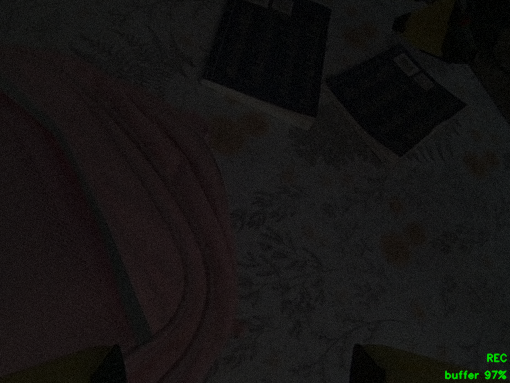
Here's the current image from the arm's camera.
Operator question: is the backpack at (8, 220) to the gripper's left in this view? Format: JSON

{"estimate": true}

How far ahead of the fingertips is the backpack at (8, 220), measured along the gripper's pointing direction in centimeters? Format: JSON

{"estimate_cm": 13.5}

